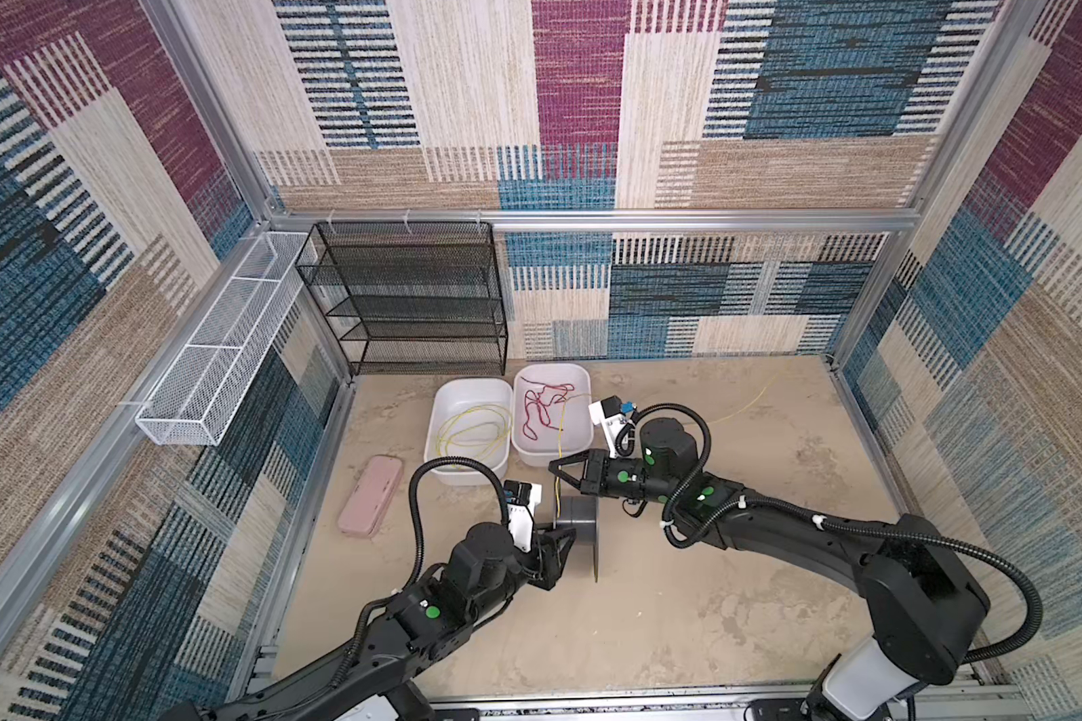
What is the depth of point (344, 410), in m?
1.184
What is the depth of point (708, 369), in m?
1.233
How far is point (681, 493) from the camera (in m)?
0.658
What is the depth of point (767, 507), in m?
0.586
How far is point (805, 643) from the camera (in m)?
0.828
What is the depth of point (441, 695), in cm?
78.6
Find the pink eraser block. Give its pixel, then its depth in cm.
(364, 512), 95.4 cm
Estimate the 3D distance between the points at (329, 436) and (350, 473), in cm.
17.4
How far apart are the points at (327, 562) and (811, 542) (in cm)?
81.2
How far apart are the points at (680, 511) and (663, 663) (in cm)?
31.2
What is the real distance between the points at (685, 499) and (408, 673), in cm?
37.4
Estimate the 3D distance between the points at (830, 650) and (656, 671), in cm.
28.4
